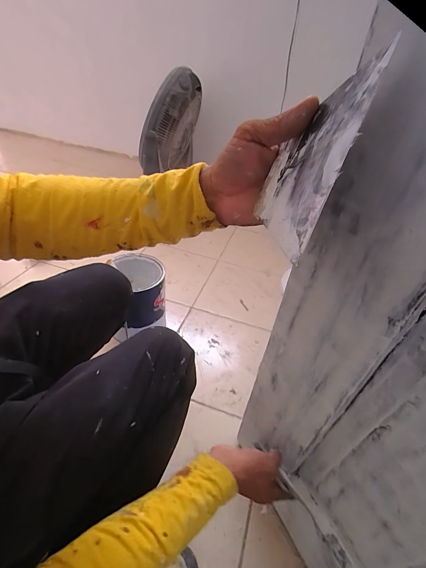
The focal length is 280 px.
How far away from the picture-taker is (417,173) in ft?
0.634

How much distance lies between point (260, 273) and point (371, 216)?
0.956m

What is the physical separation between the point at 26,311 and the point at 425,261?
0.504m

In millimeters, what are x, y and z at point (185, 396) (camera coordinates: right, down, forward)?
(-43, 174, 435)

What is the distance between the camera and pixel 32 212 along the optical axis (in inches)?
11.32

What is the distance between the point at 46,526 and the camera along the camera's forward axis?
0.280 m

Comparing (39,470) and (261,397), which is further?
(261,397)

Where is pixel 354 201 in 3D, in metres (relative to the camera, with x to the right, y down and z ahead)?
(0.120, -0.070, 0.239)

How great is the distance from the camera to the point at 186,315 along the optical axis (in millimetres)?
909

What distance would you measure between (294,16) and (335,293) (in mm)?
1240

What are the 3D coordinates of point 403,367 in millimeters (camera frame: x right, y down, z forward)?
(171, 75, 254)

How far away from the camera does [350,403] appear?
0.325 m

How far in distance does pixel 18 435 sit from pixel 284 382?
0.330 meters

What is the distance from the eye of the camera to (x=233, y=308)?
100.0 cm

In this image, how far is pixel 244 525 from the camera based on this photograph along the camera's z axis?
0.531 m

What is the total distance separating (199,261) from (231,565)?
3.046 feet

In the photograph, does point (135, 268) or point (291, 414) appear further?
point (135, 268)

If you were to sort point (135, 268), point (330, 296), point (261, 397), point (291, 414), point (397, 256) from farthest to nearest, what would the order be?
1. point (135, 268)
2. point (261, 397)
3. point (291, 414)
4. point (330, 296)
5. point (397, 256)

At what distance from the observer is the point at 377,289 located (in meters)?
0.238

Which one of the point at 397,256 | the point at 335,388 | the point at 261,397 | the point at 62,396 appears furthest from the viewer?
the point at 261,397

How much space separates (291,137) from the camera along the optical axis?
240 millimetres

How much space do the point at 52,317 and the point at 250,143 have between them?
39.5 centimetres

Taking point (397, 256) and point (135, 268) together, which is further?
point (135, 268)
